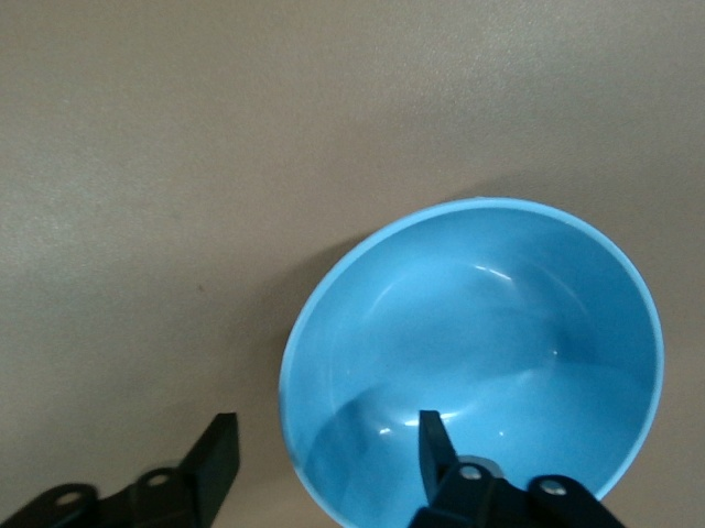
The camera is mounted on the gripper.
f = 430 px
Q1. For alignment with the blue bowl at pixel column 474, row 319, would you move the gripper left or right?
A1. right

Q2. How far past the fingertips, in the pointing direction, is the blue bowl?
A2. 2.7 cm

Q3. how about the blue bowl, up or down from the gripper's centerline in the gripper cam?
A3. up

